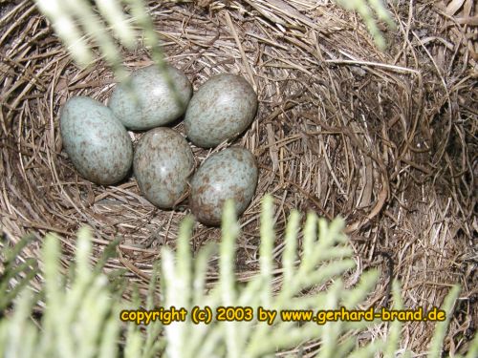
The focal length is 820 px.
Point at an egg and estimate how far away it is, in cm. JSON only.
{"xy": [96, 140], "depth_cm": 23.9}
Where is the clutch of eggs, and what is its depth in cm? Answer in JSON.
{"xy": [167, 145], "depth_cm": 24.6}
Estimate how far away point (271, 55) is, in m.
0.256
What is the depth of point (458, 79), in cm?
24.1
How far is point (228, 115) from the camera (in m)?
0.250
